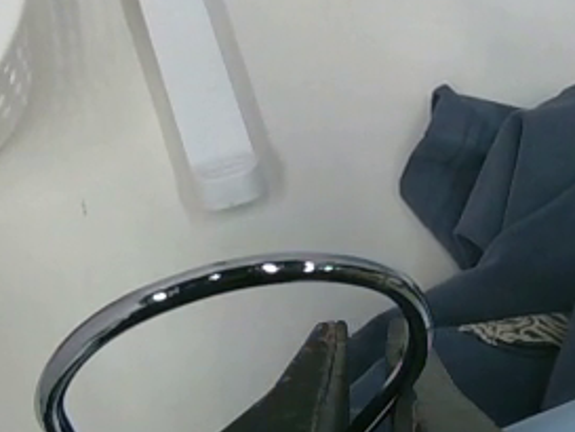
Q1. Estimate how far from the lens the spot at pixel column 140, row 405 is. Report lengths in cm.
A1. 35.4cm

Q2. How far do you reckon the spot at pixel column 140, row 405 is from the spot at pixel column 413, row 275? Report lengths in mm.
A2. 131mm

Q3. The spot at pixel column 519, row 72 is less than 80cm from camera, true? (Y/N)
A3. Y

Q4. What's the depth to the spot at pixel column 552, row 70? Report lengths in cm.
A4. 38.9cm

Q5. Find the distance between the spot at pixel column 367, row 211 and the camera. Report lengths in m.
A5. 0.374m

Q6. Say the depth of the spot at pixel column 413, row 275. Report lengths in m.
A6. 0.363m

